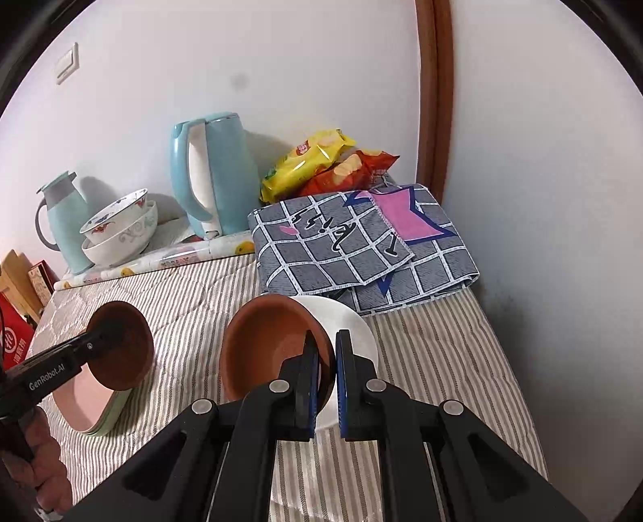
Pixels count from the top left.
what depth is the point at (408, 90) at 41.1 centimetres.
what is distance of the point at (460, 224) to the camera 46.8 centimetres.
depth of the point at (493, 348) 21.9 centimetres.
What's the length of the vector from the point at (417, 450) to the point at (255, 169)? 43.1 centimetres.
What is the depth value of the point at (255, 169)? 39.8 centimetres.
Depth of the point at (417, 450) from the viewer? 4.5 centimetres.
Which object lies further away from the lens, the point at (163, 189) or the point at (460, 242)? The point at (163, 189).
